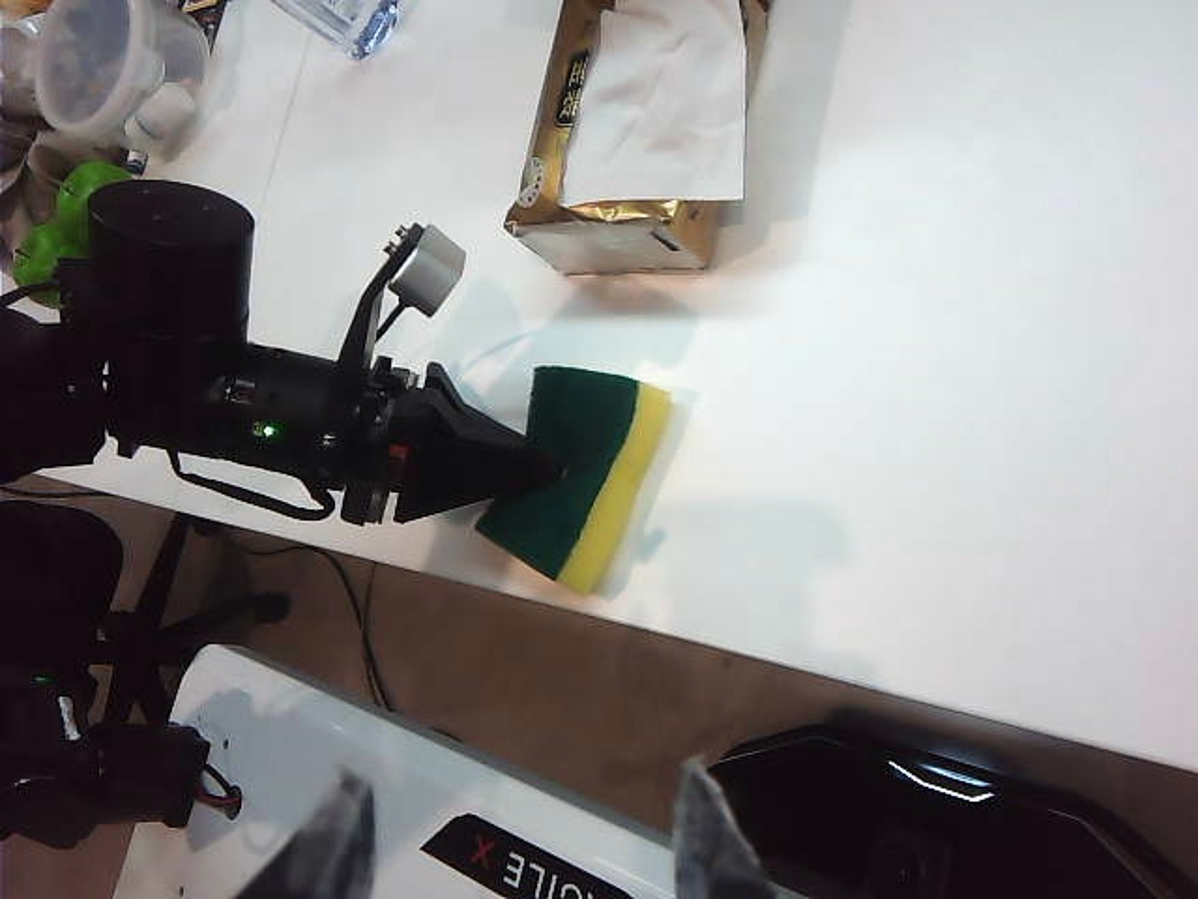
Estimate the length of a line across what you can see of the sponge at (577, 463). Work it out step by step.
Real size ≈ 10.2 cm
Opposite edges: (536, 570), (612, 375)
Size in the image = √((612 - 536)² + (570 - 375)²) = 209 px
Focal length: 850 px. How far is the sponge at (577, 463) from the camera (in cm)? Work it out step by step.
Distance from the camera = focal length · real size / size in the image = 850 · 10.2 / 209 = 41.5 cm
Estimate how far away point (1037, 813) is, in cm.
87.1
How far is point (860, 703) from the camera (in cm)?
108.3
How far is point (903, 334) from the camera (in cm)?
35.3
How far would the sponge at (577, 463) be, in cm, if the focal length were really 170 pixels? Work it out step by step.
Distance from the camera = focal length · real size / size in the image = 170 · 10.2 / 209 = 8.3 cm
